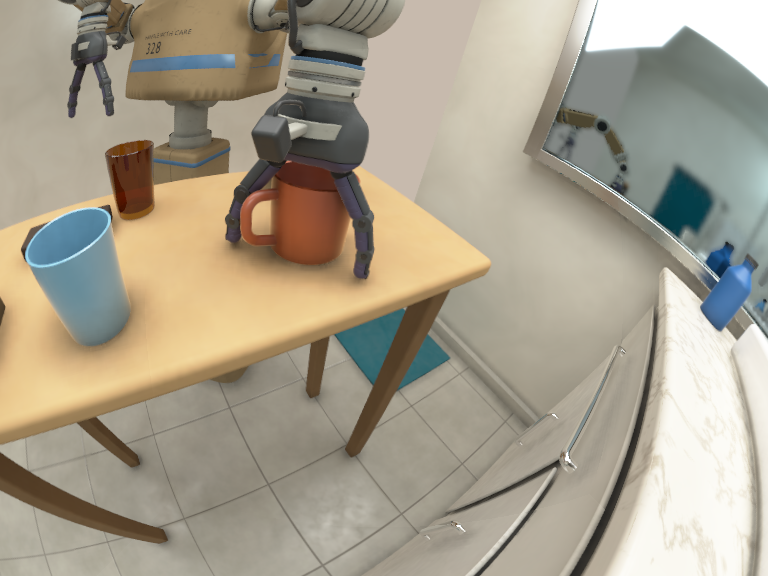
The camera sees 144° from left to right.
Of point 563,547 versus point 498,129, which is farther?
point 498,129

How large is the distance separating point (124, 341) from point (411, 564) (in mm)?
629

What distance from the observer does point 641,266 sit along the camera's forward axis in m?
0.699

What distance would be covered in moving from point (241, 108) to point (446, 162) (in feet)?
5.599

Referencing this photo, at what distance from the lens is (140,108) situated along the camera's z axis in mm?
1339

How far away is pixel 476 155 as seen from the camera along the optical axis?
1066mm

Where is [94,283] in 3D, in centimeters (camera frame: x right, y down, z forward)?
(-19.6, -0.3, 14.0)

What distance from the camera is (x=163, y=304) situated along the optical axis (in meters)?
0.215

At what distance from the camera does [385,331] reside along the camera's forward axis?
4.452ft

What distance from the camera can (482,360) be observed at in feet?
4.251

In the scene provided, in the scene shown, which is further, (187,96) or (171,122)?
(171,122)

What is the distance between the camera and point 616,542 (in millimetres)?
97

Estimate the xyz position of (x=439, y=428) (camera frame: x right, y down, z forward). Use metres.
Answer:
(0.210, 0.531, 1.056)

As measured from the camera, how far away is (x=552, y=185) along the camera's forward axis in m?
0.873

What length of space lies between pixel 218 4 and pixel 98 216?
2.004ft

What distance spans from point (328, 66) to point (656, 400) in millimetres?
407

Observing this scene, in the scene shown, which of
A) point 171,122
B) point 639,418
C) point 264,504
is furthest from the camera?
point 171,122

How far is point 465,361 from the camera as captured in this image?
1338 millimetres

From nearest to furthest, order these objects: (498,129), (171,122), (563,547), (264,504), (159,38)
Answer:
(563,547) < (159,38) < (264,504) < (498,129) < (171,122)

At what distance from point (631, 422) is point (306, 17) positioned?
0.528 m

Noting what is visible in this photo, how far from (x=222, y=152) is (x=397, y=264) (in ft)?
2.297

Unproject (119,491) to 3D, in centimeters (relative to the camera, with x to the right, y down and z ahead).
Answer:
(-81.3, 62.6, 52.9)

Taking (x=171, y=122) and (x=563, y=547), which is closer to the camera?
(x=563, y=547)
